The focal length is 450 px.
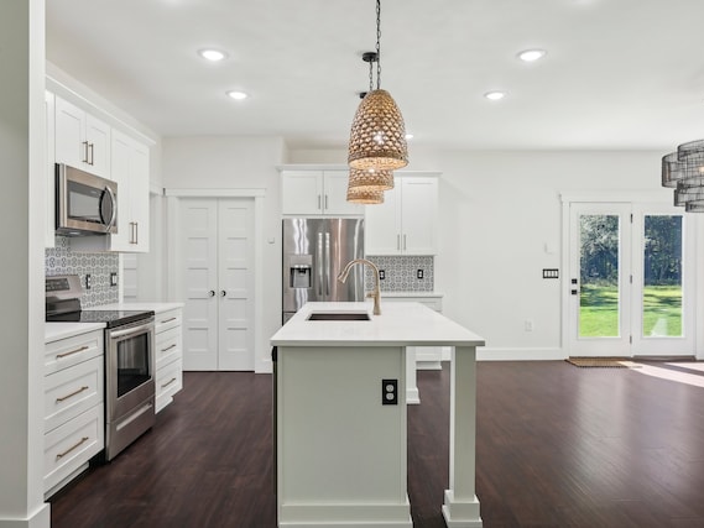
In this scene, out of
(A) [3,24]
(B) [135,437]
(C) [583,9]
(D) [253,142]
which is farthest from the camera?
(D) [253,142]

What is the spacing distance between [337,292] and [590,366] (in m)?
3.11

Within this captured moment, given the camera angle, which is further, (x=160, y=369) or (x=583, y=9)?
(x=160, y=369)

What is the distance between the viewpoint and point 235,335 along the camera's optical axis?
204 inches

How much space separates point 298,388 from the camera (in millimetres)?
2099

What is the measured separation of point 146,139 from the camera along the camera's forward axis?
3771 millimetres

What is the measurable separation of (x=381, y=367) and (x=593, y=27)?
240 cm

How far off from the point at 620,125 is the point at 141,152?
4637 millimetres

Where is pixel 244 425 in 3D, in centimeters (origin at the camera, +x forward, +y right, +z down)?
(342, -81, 122)

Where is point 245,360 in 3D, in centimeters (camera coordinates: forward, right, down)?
(516, -121, 110)

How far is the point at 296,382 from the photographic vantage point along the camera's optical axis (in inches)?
82.7

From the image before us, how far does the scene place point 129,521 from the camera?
2.18 meters

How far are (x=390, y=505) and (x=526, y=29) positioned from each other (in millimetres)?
2769

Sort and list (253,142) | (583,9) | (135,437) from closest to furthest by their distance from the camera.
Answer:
(583,9) → (135,437) → (253,142)

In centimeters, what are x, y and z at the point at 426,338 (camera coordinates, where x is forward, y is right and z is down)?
(208, 34, 34)

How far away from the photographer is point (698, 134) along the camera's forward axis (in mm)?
4989

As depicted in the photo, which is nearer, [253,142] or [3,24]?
[3,24]

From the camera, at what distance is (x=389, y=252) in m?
5.30

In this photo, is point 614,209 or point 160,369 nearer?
point 160,369

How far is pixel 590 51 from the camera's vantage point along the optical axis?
303cm

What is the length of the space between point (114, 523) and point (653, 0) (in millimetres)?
3845

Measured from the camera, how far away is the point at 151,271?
5064 millimetres

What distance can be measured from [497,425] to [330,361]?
6.35 ft
